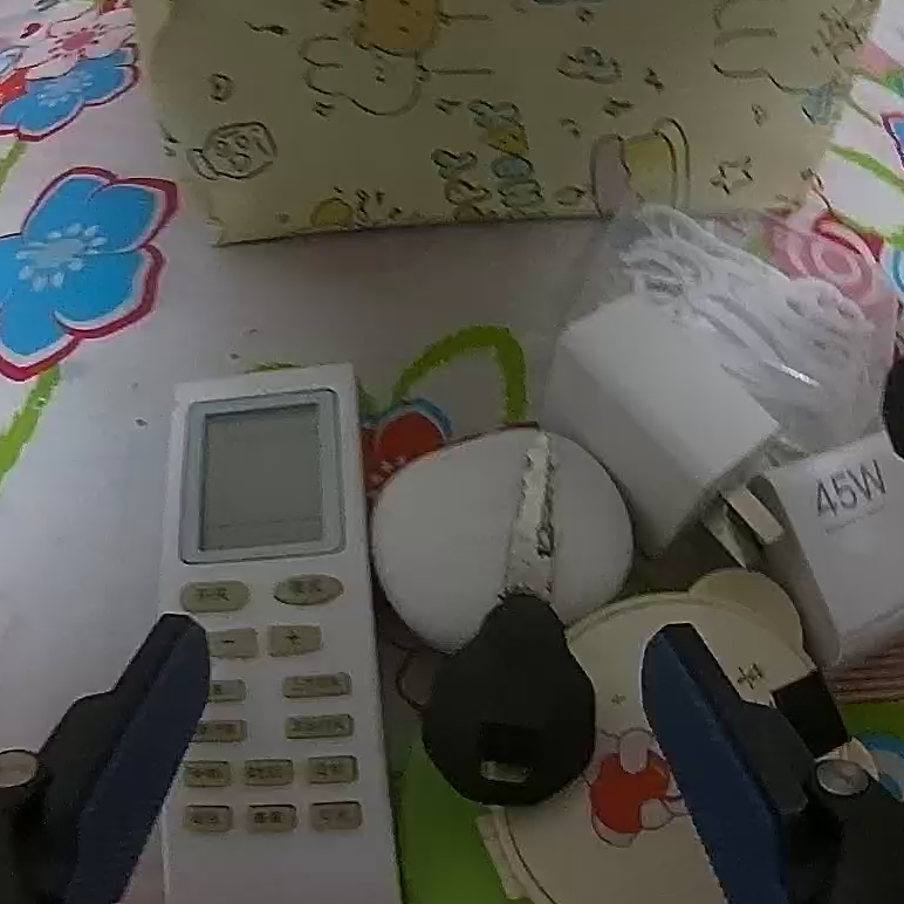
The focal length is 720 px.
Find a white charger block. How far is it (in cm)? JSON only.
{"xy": [637, 385], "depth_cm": 14.4}
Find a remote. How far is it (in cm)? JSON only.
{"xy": [273, 824], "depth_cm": 11.6}
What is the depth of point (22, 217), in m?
0.230
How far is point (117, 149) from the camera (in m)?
0.248
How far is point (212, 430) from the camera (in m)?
0.161
